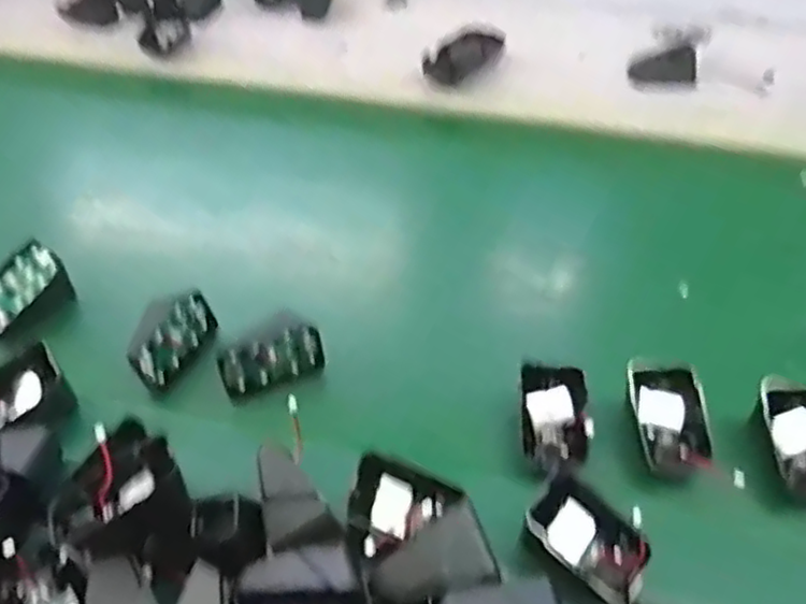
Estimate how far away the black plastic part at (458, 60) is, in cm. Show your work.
Edges: (425, 77), (501, 31)
True size ≈ 9.4 cm
Size in the image = √((501 − 425)² + (77 − 31)²) = 89 px
Focal length ≈ 710 px
Depth = focal length × true size / size in the image = 710 × 9.4 / 89 = 75.0 cm
